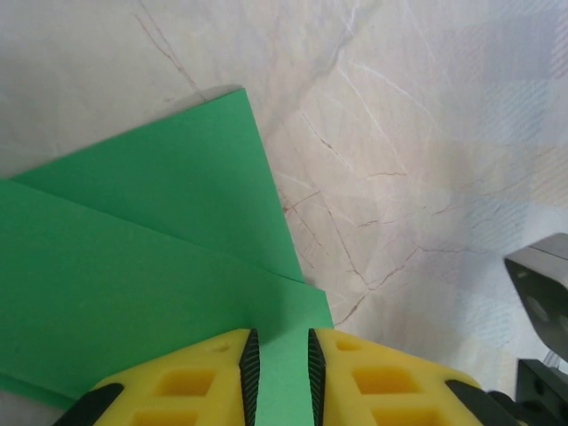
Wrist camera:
> How far does the spot at 240,184 lie from the point of view of this shot?
A: 4.2 centimetres B: 15.7 centimetres C: 2.2 centimetres D: 8.1 centimetres
D
> Where along the depth axis is the spot at 542,247, counting from the camera?
A: 12.8 centimetres B: 6.4 centimetres C: 3.2 centimetres
A
> depth of the spot at 76,322
A: 2.1 centimetres B: 6.4 centimetres C: 3.7 centimetres
B
> Distance of the spot at 106,179 relative to the spot at 542,247?
A: 27.9 centimetres B: 14.6 centimetres C: 4.0 centimetres D: 7.7 centimetres
B
